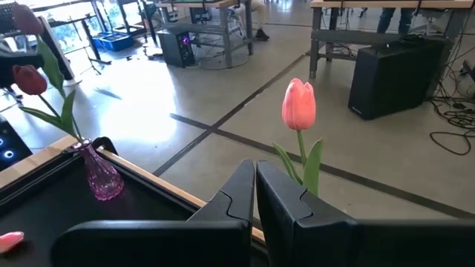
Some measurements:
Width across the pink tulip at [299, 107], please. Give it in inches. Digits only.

1.2

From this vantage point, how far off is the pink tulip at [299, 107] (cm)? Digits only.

22.3

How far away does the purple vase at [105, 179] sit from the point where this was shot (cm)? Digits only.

54.2

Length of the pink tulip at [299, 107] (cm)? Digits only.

4.8

